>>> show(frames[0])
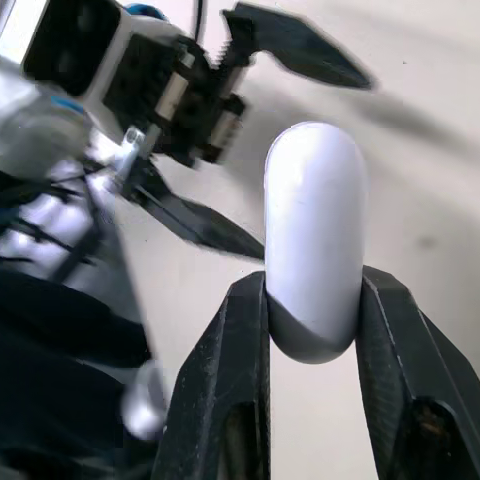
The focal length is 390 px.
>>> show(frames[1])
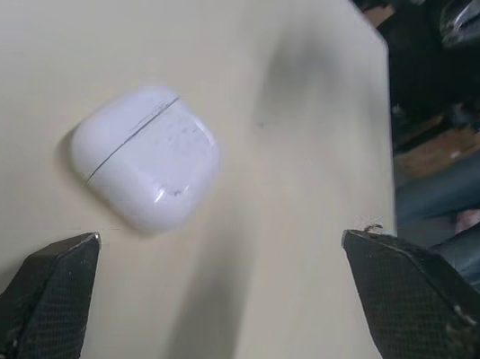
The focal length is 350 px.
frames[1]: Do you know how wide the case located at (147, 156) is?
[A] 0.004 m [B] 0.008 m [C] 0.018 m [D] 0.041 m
D
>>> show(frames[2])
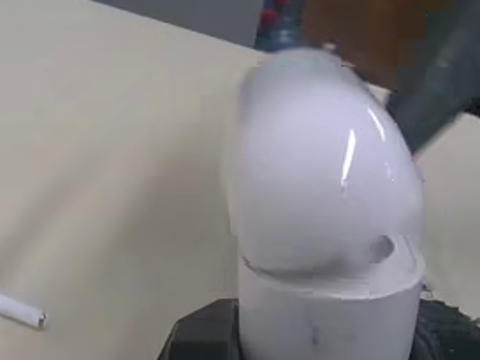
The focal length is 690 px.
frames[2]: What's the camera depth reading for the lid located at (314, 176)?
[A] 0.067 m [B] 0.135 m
A
